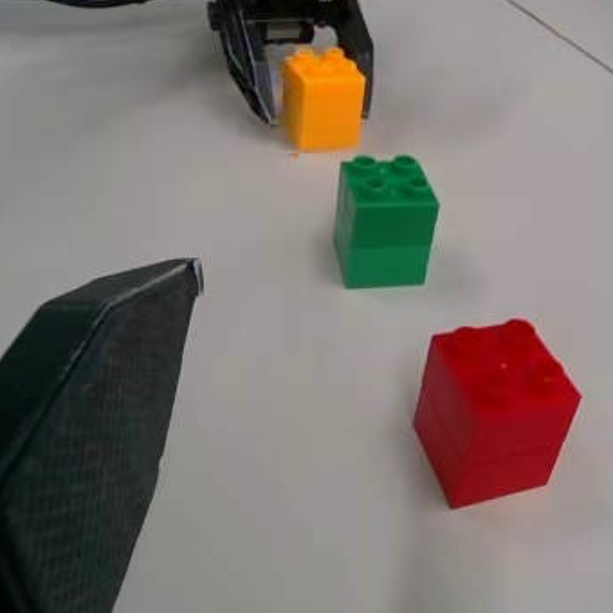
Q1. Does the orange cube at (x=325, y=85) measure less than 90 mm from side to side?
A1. yes

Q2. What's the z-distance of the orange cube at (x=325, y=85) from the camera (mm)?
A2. about 321 mm

